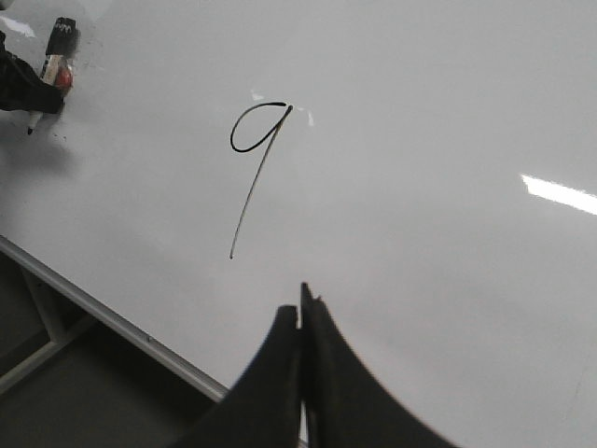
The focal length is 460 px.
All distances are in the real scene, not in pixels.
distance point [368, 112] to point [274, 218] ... 12.7 cm
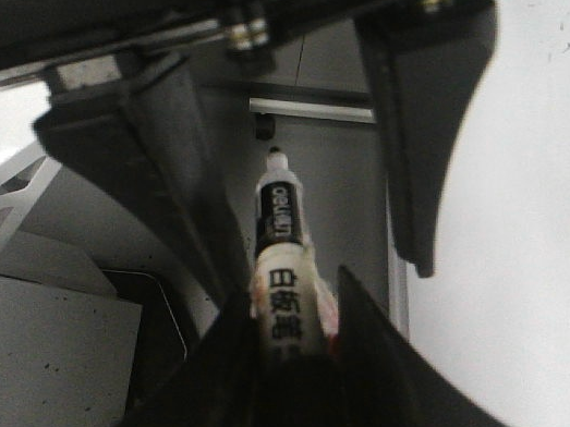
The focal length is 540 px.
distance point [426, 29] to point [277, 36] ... 2.8 cm
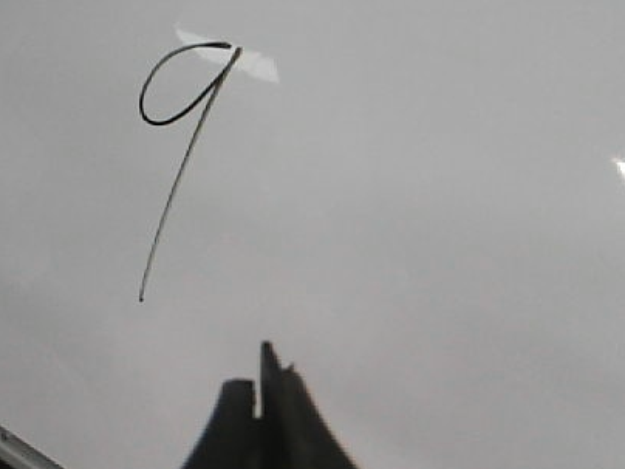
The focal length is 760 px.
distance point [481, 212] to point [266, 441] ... 28.2 cm
